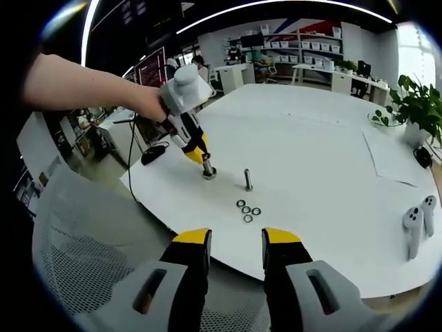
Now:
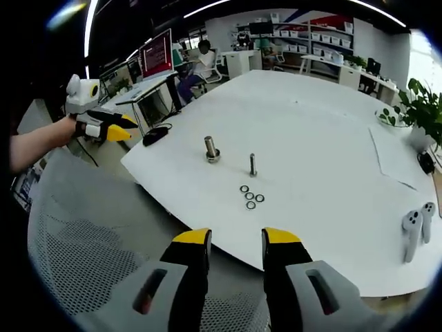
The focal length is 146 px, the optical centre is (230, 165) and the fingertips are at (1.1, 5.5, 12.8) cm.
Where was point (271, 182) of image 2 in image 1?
[267, 194]
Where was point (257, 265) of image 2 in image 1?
[257, 275]
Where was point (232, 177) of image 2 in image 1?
[228, 192]
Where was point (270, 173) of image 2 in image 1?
[265, 186]
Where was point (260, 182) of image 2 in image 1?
[256, 195]
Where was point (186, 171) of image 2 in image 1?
[184, 189]
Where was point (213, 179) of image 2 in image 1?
[210, 195]
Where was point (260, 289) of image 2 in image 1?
[260, 298]
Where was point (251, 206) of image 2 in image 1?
[248, 219]
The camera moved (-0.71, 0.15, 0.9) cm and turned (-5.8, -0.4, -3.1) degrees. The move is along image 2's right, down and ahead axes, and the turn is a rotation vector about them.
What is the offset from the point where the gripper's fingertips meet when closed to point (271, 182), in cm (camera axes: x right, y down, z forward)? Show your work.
Same point in image 1: (267, 194)
Lens distortion: small
With the camera's turn undone = (267, 194) rotated by (5.8, 0.4, 3.1) degrees = (266, 181)
Parallax in x = 266 − 271 = -5 px, too small to triangulate
Estimated depth ≈ 29.4 cm
Right of the camera ≈ 8.6 cm
Down from the camera ≈ 3.6 cm
Offset = (right, down, depth) − fingertips = (8.6, 3.6, 29.4) − (1.1, 5.5, 12.8) = (7.5, -1.9, 16.6) cm
If I closed now, would that point be between the fingertips? no
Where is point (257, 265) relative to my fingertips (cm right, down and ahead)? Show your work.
Same point in image 1: (257, 275)
Lens distortion: too large to triangulate
Estimated depth ≈ 19.0 cm
Right of the camera ≈ 4.2 cm
Down from the camera ≈ 15.8 cm
Offset = (right, down, depth) − fingertips = (4.2, 15.8, 19.0) − (1.1, 5.5, 12.8) = (3.1, 10.3, 6.2) cm
If I closed now, would that point be between the fingertips? no
